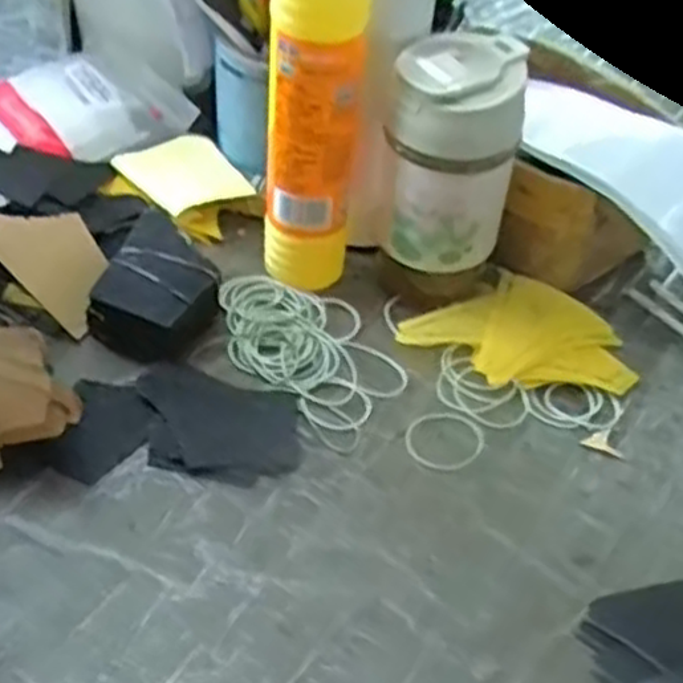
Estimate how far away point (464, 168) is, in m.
0.513
